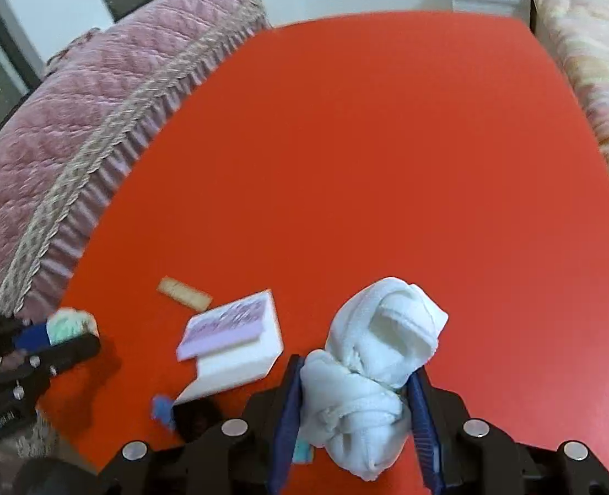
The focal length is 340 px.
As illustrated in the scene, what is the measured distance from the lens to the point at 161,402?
7.72 inches

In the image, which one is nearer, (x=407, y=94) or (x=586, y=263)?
(x=586, y=263)

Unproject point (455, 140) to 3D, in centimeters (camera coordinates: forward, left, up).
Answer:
(25.8, -12.5, 9.4)

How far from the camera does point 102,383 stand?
9.12 inches

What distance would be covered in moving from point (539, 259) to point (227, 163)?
0.944 feet

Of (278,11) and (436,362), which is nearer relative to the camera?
(436,362)

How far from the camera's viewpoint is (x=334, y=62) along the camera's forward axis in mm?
404

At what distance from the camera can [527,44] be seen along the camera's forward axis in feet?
1.112

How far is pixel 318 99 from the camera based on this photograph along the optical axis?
0.352 metres

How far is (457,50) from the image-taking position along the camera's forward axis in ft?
1.162

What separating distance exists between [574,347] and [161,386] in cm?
27.0

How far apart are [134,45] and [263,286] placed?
1.516ft

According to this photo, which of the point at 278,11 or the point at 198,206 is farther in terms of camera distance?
the point at 278,11

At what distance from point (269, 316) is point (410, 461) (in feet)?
0.393

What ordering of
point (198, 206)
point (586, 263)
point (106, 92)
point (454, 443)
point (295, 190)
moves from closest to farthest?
point (454, 443) < point (586, 263) < point (295, 190) < point (198, 206) < point (106, 92)

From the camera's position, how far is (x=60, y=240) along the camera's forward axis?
39.2 cm

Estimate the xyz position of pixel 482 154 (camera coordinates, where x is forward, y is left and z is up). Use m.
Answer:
(0.241, -0.141, 0.079)

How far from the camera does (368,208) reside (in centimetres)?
24.2

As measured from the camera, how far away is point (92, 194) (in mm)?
430

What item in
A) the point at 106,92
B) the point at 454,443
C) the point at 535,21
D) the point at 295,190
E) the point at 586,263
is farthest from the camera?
the point at 535,21

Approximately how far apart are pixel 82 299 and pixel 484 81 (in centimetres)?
48.4

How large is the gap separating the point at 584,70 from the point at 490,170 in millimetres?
473

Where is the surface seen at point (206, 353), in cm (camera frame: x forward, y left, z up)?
(21.5, 6.8, -7.0)
